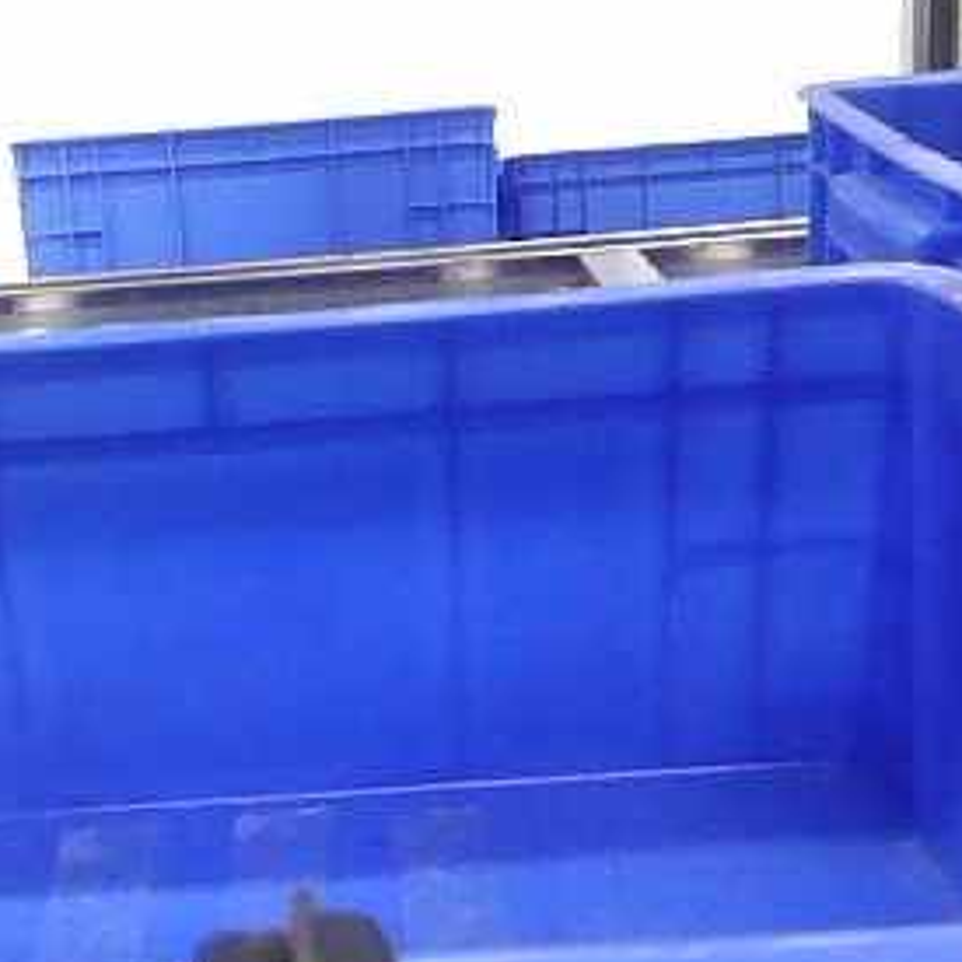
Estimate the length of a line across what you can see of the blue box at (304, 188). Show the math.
True span ≈ 42.8 cm
Edges: (22, 210), (493, 174)
Span in pixels = sqrt((493 - 22)^2 + (210 - 174)^2) = 472 px
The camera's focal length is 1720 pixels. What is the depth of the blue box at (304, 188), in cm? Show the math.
Distance from the camera = focal length * true span / span in pixels = 1720 * 42.8 / 472 = 156.0 cm
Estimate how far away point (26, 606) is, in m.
0.529
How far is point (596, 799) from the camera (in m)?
0.545
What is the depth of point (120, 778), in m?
0.553
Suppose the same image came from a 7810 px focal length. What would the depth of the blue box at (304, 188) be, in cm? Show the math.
Distance from the camera = focal length * true span / span in pixels = 7810 * 42.8 / 472 = 708.2 cm
